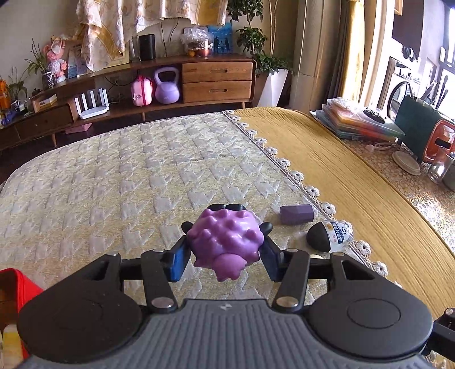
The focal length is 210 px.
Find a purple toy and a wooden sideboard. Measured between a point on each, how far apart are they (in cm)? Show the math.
Purple toy: pixel (225, 238), depth ≈ 12.1 cm
Wooden sideboard: pixel (213, 78), depth ≈ 132.1 cm
Offset in the image plane ≈ 79.1 cm
Depth offset = 132.1 - 12.1 = 120.0 cm
Distance = √(offset in the image plane² + depth offset²) = √(79.1² + 120.0²) = 143.7 cm
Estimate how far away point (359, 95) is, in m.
1.29
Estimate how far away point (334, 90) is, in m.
1.34
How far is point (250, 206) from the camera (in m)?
0.25
